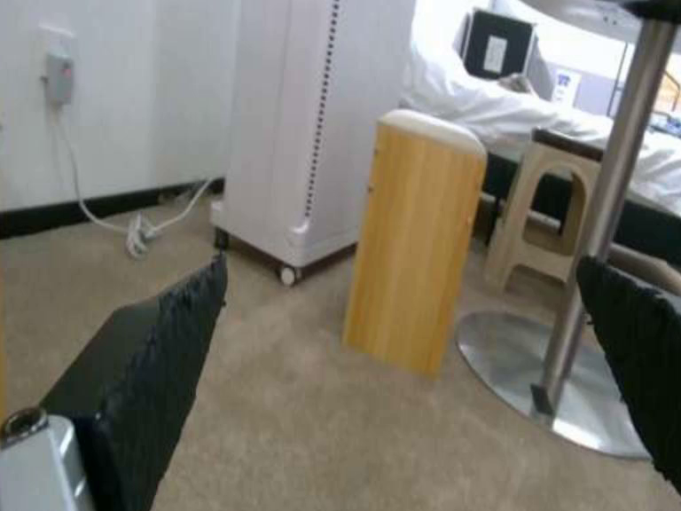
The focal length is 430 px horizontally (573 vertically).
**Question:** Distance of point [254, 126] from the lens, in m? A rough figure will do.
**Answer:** About 1.19 m.

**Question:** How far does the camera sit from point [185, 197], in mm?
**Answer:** About 1544 mm.

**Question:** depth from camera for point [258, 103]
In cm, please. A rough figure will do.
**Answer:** About 118 cm.

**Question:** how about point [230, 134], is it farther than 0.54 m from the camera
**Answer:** Yes.

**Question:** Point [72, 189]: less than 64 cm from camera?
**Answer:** No.

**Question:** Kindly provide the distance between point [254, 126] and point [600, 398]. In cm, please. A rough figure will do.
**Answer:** About 105 cm.

